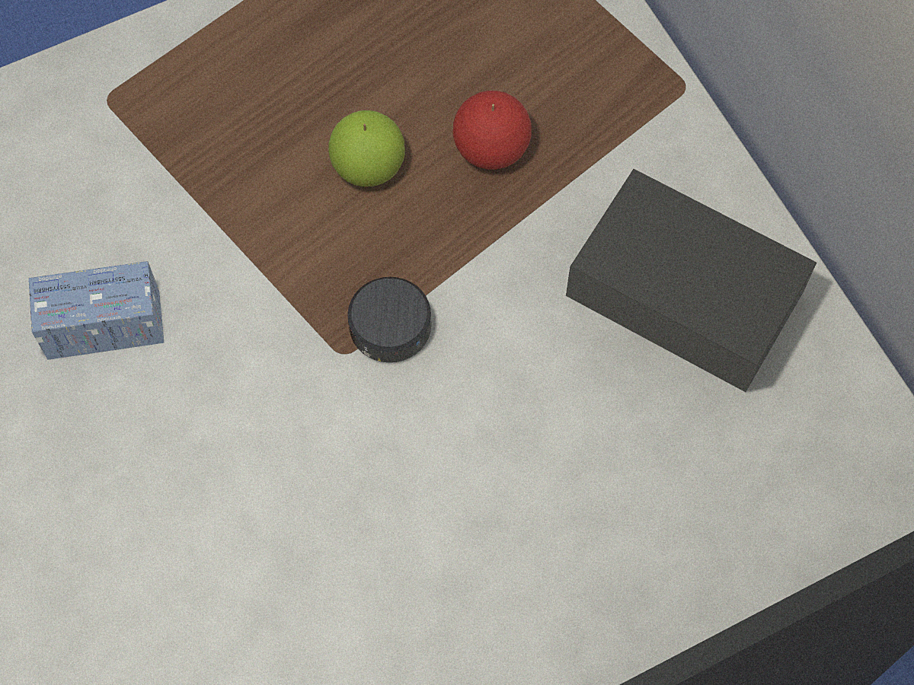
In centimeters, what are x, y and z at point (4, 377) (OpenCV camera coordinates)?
(-46.3, 3.5, 164.0)

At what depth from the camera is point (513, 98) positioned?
170.1 centimetres

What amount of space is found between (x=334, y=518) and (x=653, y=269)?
1.329 feet

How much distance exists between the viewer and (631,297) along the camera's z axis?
1.601 meters

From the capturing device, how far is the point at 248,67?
1.794 meters

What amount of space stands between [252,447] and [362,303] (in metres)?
0.183

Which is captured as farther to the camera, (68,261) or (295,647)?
(68,261)

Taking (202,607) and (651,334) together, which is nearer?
(202,607)

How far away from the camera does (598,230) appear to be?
163.2 centimetres

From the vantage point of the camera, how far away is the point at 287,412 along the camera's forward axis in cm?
162.4

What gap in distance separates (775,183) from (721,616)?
71.9 cm

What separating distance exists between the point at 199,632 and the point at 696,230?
2.083ft

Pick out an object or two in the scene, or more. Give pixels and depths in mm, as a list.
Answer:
- box (688,278): 1610 mm

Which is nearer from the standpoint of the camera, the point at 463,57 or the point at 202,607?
the point at 202,607

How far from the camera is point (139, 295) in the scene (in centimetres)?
160.0

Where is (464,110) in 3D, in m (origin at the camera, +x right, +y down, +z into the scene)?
(0.008, -0.245, 1.692)

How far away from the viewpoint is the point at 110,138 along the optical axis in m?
1.757

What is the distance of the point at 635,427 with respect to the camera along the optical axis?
161.8 cm
